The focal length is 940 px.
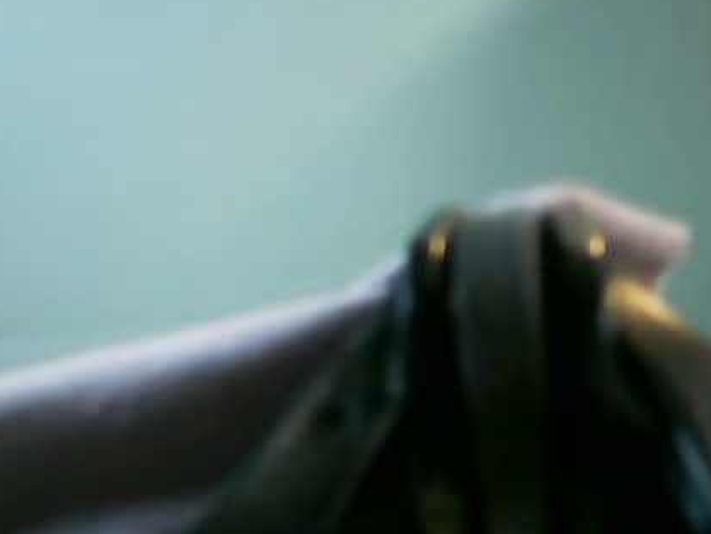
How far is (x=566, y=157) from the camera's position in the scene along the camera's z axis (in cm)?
64.2

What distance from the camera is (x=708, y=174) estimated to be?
0.633 meters

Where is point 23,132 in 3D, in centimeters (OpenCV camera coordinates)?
(-21.6, -8.8, 69.2)

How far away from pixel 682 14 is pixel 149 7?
1.113 feet

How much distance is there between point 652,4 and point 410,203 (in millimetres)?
211

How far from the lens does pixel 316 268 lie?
701mm

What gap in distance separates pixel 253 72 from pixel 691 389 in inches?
23.29

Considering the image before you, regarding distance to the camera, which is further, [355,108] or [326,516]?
[355,108]

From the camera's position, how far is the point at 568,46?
61.1cm

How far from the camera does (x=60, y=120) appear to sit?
684mm

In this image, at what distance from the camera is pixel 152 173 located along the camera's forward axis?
689mm

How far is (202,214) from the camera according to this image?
0.696 m

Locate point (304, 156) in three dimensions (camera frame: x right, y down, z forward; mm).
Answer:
(-31, -74, 668)

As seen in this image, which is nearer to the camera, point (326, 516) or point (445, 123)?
point (326, 516)

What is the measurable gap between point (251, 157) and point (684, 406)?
609mm

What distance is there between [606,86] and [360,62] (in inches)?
6.40

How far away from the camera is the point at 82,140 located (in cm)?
68.8

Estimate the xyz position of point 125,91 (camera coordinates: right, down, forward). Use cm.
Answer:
(-14.5, -11.3, 66.7)

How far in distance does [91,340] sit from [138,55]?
0.223 meters

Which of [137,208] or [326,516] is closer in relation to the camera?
[326,516]

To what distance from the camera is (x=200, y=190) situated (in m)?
0.689
